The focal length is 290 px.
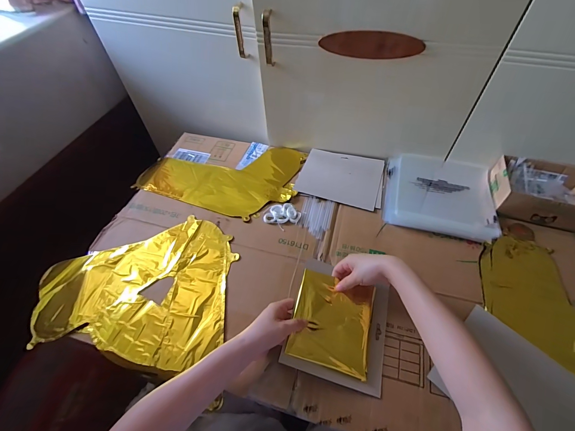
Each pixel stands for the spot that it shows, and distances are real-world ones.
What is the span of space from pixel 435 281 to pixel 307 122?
1.563 feet

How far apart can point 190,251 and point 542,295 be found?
2.270 feet

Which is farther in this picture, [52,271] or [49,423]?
[49,423]

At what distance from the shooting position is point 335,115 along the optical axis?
28.12 inches

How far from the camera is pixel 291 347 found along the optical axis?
18.13 inches

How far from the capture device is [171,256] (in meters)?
0.603

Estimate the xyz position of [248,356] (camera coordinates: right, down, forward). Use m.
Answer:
(-0.059, 0.213, 0.435)

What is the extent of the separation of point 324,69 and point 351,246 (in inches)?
15.29

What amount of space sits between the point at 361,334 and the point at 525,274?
0.365 m

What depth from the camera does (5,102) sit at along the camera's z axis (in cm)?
71.4

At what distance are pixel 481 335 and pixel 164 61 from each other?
1118mm

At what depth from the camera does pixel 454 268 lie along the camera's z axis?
56.7cm

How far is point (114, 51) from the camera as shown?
82.5 centimetres

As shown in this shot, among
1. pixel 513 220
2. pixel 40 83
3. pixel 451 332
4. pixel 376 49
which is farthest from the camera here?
pixel 40 83

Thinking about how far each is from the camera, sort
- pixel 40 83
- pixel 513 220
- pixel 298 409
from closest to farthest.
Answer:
1. pixel 298 409
2. pixel 513 220
3. pixel 40 83

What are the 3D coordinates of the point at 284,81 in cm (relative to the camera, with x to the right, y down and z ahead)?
(-0.6, -30.8, 65.8)

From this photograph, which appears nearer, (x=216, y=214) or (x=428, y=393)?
(x=428, y=393)

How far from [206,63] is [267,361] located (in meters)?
0.982

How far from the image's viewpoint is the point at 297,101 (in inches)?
27.48

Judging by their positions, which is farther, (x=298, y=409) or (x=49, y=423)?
(x=49, y=423)

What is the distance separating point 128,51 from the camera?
855 mm

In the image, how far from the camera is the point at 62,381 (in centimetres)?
89.8

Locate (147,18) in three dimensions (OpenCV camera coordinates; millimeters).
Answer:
(-418, -586, 854)
